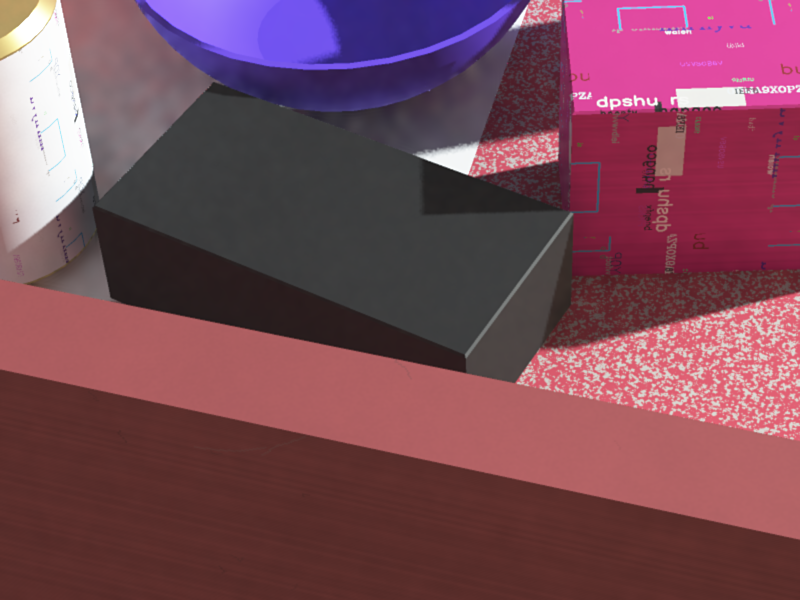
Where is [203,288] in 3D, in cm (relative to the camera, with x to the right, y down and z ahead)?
(-6.8, -0.4, 71.4)

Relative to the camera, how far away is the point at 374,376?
35.4 centimetres

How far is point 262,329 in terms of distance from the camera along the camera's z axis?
0.712 meters

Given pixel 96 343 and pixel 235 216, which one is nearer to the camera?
pixel 96 343

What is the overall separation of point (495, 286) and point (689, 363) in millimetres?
82

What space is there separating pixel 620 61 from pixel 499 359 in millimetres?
111

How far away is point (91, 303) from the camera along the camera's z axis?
0.369 metres

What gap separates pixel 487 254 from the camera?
69.3cm

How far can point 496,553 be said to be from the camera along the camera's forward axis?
354 millimetres

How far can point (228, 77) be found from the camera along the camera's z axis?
771 millimetres

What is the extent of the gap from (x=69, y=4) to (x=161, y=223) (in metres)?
0.197

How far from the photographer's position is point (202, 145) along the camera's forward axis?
73.6 centimetres

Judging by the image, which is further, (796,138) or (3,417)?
(796,138)

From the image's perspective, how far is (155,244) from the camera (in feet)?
2.335

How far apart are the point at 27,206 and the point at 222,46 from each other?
5.49 inches

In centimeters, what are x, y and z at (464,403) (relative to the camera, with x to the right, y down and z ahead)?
(1.1, 1.7, 34.9)

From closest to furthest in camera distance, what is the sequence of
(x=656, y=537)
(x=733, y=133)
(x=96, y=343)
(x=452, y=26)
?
(x=656, y=537) < (x=96, y=343) < (x=733, y=133) < (x=452, y=26)

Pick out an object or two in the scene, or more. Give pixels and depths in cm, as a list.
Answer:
- box [334,241]: 70.0 cm
